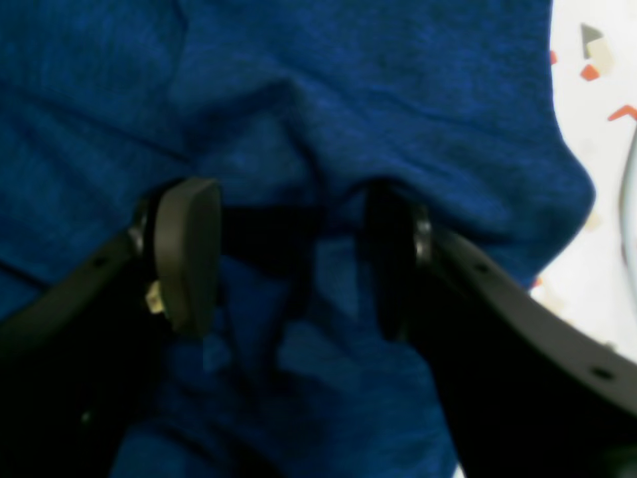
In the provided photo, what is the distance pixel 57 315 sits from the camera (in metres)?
0.060

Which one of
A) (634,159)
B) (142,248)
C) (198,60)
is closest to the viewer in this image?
(142,248)

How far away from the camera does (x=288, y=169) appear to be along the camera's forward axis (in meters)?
0.108

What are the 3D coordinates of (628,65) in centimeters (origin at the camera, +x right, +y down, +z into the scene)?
(10.5, -5.9, 13.1)

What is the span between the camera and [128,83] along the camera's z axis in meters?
0.102

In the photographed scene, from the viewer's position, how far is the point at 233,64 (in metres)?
0.102

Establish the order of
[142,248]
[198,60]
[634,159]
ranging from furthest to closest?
[634,159]
[198,60]
[142,248]

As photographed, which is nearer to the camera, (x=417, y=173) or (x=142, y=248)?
(x=142, y=248)

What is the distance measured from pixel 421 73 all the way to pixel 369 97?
17 millimetres

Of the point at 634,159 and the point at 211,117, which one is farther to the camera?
the point at 634,159

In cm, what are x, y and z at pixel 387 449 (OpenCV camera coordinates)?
(2.3, 7.0, 12.2)

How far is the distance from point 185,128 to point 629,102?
0.490ft

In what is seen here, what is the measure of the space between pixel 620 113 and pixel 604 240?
0.145 feet

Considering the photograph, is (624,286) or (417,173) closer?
(417,173)

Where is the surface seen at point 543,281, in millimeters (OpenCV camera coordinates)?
(82, 16, 141)

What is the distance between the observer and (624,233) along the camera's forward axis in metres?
0.139

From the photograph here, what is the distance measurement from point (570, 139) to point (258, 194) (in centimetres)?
11.1

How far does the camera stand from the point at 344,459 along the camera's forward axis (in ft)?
0.397

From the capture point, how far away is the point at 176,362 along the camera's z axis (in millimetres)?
112

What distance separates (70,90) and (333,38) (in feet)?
0.259

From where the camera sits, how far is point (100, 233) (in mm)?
108

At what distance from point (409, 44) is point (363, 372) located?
0.333 ft

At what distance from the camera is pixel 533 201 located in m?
0.115
